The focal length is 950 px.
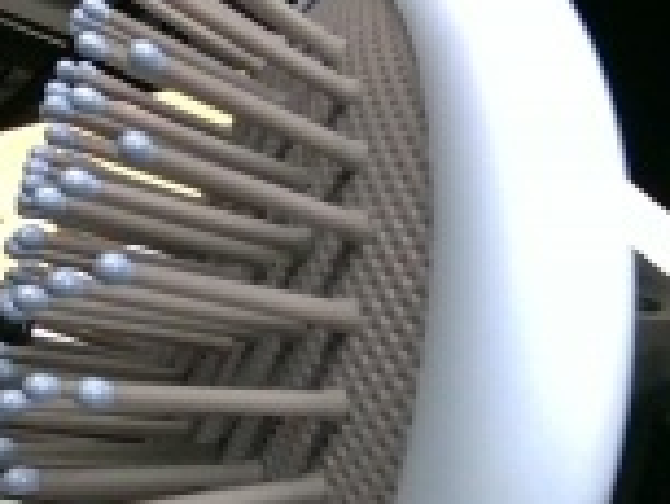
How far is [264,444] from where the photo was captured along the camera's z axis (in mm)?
83

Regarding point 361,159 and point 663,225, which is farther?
point 663,225

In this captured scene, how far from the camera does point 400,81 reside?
7.9cm

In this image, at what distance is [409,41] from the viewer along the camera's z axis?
0.08 meters

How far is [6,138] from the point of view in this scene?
1.335ft

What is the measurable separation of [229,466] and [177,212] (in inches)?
0.90

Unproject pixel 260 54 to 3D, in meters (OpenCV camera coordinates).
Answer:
(-0.007, -0.018, 0.087)

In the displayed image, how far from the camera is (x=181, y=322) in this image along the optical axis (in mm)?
84

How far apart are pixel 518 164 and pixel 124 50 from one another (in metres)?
0.04

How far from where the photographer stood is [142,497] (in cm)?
8.2

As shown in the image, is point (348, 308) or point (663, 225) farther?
point (663, 225)

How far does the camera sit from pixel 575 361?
0.223ft

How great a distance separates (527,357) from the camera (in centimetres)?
6.8

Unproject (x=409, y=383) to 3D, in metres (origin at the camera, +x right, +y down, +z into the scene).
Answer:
(0.005, 0.010, 0.072)

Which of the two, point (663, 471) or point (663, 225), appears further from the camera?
point (663, 225)

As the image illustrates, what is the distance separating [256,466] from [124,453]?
0.49 inches

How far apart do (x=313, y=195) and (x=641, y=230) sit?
0.42m

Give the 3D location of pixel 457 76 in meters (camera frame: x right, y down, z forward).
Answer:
(0.009, -0.013, 0.074)

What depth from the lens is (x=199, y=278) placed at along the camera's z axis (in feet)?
0.26
